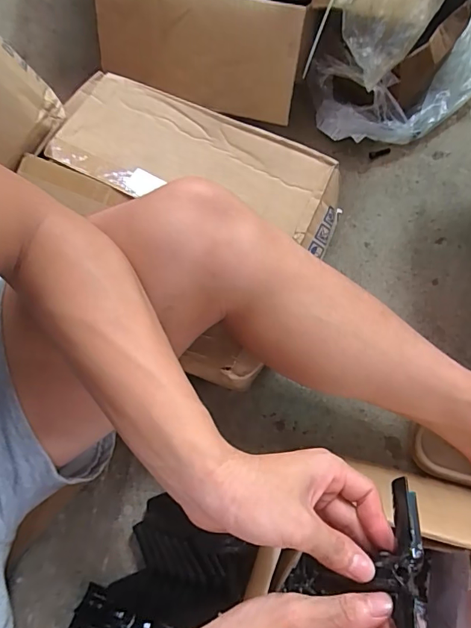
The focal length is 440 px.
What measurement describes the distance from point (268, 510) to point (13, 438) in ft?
0.90

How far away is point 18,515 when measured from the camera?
49.9cm

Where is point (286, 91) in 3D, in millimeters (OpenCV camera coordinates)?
(71, -288, 570)

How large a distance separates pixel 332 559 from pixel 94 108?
54.0cm

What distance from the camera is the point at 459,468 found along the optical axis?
48.3cm

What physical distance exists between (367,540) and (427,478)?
0.24 meters

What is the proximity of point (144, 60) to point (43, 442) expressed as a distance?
1.618 ft

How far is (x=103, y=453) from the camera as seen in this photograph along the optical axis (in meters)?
0.53

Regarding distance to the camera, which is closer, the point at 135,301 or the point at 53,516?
the point at 135,301

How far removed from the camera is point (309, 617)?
0.27 m

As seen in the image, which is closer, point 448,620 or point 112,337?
point 112,337

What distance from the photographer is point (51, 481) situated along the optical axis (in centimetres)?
48.1

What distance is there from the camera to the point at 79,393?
423 millimetres

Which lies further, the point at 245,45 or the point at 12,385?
the point at 245,45

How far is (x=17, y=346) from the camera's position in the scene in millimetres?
413

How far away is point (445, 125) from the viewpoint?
60.1cm

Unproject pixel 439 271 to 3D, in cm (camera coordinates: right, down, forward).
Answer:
(28.2, -5.7, 57.0)

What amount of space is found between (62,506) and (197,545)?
183mm

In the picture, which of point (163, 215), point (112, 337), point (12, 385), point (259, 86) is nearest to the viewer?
point (112, 337)

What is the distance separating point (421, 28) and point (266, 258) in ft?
1.09

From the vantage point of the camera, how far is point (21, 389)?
423 mm

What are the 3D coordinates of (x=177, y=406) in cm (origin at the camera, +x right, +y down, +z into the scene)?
(-3.6, 6.3, 30.4)

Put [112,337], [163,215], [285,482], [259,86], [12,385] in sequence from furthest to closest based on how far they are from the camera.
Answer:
[259,86]
[12,385]
[163,215]
[112,337]
[285,482]
